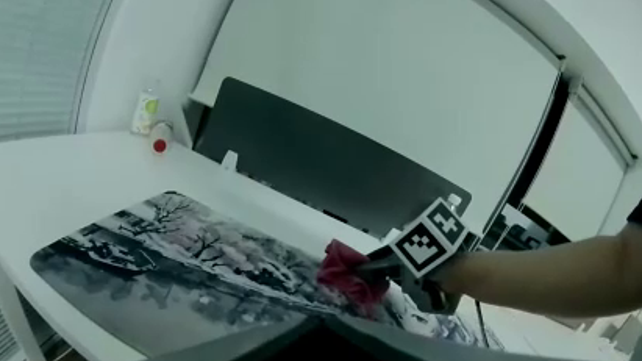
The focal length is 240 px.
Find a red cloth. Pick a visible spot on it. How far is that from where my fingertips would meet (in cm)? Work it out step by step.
Where the fingertips would meet: pixel (337, 314), depth: about 11.0 cm
Red cloth: pixel (339, 266), depth: about 41.2 cm
Forward = object depth - fingertip depth = 41.2 - 11.0 = 30.2 cm
Right of the fingertips: about 2.4 cm
Down from the fingertips: about 5.5 cm
Straight-line distance = sqrt(forward^2 + right^2 + down^2) = sqrt(30.2^2 + 2.4^2 + 5.5^2) = 30.8 cm
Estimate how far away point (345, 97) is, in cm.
77.1
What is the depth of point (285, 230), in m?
0.50
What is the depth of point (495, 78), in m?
0.70
